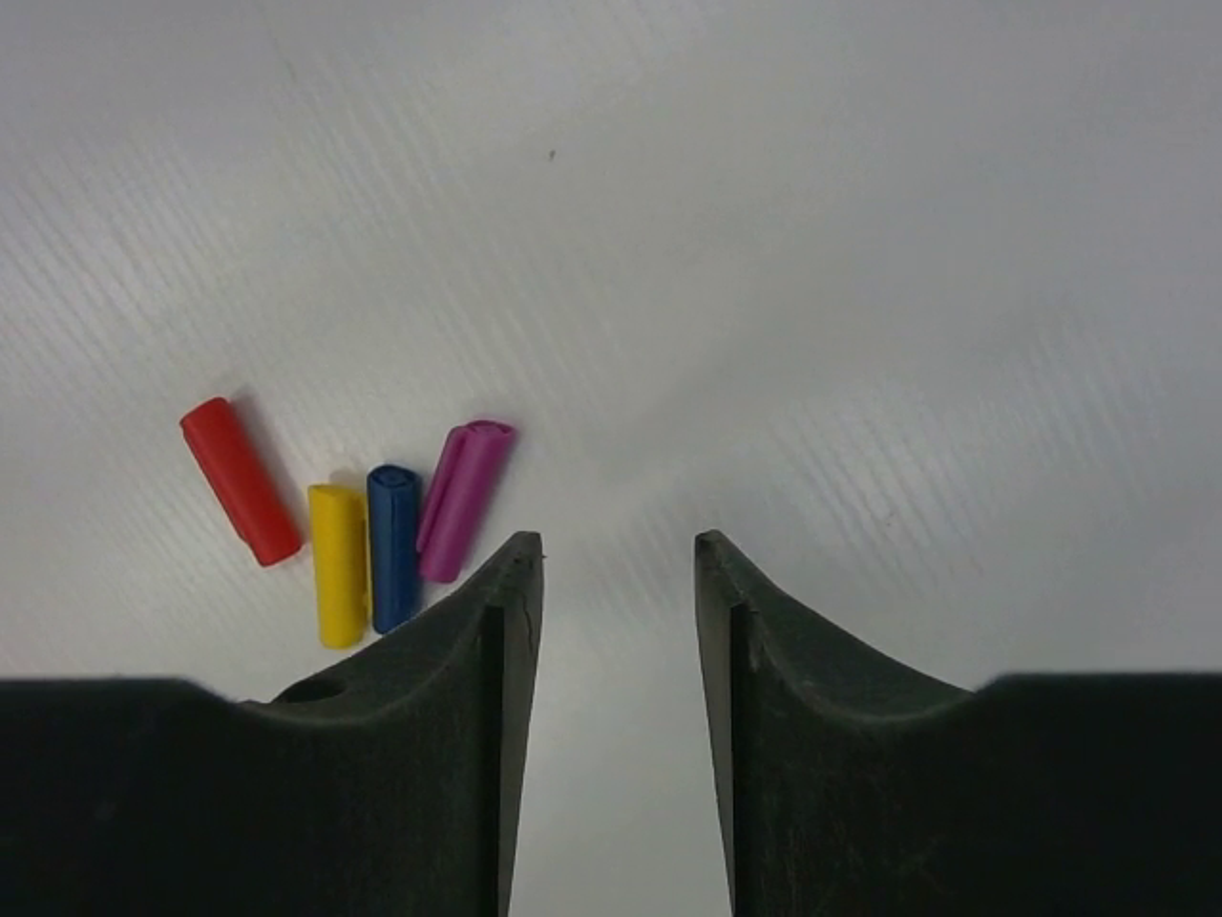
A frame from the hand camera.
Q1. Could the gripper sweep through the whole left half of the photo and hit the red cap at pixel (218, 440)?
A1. Yes.

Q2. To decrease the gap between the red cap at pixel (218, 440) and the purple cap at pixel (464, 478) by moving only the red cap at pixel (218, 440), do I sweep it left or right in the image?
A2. Right.

